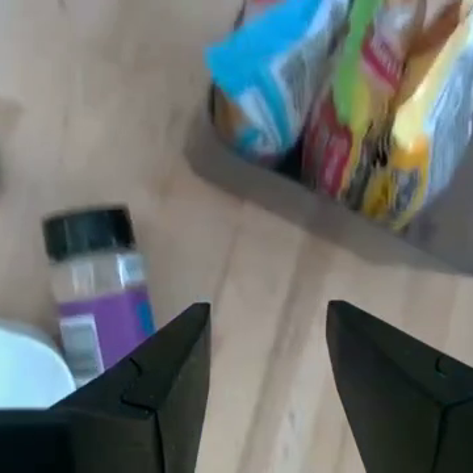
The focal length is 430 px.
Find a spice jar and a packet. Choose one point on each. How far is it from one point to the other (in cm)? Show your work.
Spice jar: pixel (99, 287), depth ≈ 19.9 cm
Packet: pixel (423, 146), depth ≈ 18.0 cm
Gap across the image ≈ 15.6 cm
Depth gap = 19.9 - 18.0 = 1.9 cm
Straight-line distance = √(gap across the image² + depth gap²) = √(15.6² + 1.9²) = 15.7 cm
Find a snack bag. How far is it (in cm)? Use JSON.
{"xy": [268, 61], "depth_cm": 14.6}
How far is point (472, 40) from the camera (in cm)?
18.6
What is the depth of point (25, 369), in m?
0.228
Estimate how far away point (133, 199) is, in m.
0.250
